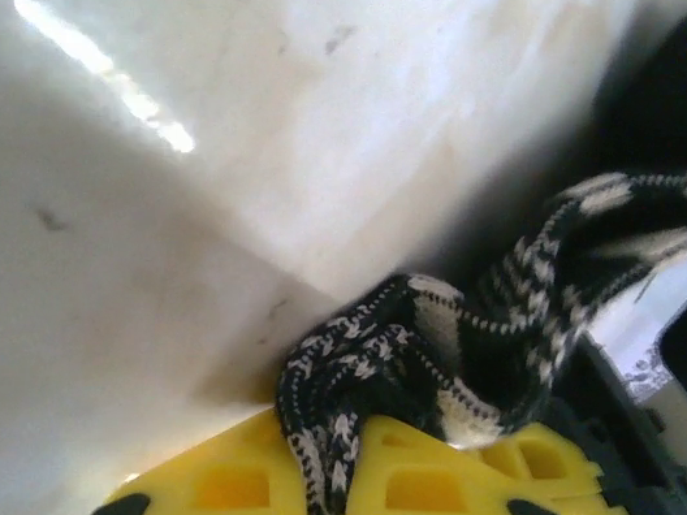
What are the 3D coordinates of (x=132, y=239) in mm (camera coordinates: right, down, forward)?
(-20, -2, 47)

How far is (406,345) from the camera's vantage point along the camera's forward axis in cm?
8.9

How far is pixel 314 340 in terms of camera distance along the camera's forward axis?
0.08 m

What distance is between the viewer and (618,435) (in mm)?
143

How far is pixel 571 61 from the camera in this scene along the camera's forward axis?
0.291 feet

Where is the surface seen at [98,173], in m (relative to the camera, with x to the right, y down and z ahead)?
(-0.020, -0.007, 0.041)

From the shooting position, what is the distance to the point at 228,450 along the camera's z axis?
75mm

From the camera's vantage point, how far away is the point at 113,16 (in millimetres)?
34

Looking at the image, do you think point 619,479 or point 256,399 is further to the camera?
point 619,479

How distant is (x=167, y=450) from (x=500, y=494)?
1.83 inches

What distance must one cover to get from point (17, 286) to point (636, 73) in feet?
0.41

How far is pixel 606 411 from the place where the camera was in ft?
0.48

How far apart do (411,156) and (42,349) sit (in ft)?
0.17

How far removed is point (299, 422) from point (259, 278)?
0.94 inches

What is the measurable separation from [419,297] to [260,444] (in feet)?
0.12

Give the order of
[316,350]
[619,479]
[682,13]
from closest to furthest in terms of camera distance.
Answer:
[316,350], [682,13], [619,479]

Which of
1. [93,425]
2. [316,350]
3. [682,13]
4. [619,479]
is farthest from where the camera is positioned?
[619,479]

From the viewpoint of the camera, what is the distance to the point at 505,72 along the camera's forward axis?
2.97 inches

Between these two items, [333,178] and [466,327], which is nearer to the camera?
[333,178]

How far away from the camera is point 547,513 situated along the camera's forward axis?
6.2 centimetres

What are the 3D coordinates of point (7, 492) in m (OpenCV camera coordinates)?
(-0.038, 0.027, 0.056)

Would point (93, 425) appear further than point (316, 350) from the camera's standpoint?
No

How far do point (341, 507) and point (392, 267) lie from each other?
0.127ft
